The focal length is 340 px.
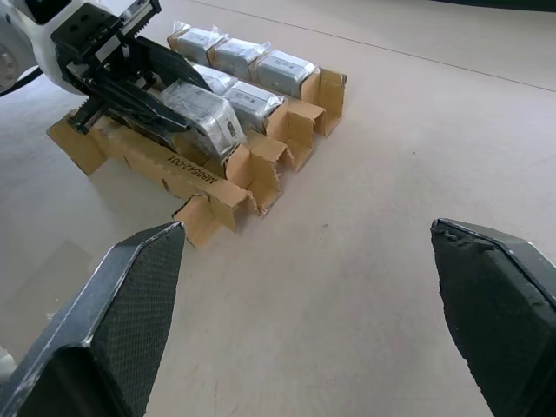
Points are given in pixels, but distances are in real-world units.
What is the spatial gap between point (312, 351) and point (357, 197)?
11.4cm

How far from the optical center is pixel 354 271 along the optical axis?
0.725 ft

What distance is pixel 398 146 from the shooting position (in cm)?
27.9

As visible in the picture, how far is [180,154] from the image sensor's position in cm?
25.1

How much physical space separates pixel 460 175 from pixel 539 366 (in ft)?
0.740

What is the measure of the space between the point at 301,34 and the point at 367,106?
14.0 centimetres

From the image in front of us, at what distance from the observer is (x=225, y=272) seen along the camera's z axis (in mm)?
230

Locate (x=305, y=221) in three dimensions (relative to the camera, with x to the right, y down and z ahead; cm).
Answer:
(2.3, 1.0, 24.6)

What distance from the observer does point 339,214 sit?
24.7cm

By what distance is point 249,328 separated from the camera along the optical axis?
0.681 ft

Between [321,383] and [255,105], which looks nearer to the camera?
[321,383]

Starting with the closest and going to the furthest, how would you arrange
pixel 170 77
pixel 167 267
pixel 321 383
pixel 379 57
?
pixel 167 267
pixel 321 383
pixel 170 77
pixel 379 57

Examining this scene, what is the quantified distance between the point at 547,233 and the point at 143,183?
0.296 metres

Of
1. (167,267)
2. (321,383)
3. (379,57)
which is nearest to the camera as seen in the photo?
(167,267)

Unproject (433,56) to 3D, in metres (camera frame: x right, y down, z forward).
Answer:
(0.163, -0.153, 0.343)

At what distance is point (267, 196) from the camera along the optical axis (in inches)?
10.00

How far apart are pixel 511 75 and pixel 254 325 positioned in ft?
1.056

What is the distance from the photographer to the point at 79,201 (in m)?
0.281

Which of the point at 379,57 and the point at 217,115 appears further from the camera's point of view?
the point at 379,57

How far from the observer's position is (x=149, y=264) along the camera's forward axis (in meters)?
0.077

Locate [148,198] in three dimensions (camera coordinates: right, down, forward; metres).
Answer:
(-0.101, -0.007, 0.274)

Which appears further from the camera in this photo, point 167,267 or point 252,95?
point 252,95

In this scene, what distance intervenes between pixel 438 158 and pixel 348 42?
18.2 cm
